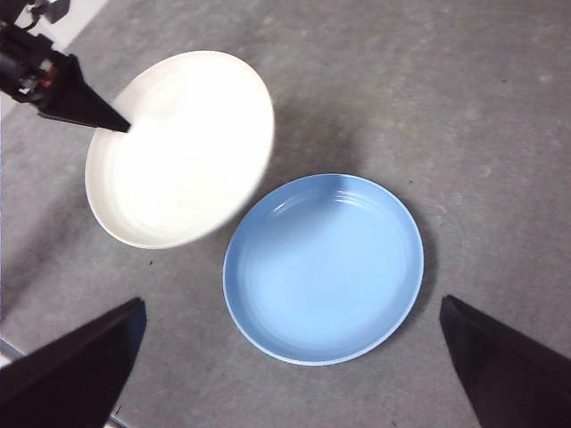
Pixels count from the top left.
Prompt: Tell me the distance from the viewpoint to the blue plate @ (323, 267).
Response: Roughly 16.0 inches.

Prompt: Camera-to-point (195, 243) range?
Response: Roughly 18.5 inches.

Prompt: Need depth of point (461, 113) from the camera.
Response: Roughly 17.9 inches.

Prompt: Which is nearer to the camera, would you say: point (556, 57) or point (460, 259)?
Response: Point (460, 259).

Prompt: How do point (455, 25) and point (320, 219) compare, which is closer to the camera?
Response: Point (320, 219).

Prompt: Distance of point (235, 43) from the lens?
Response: Roughly 25.1 inches.

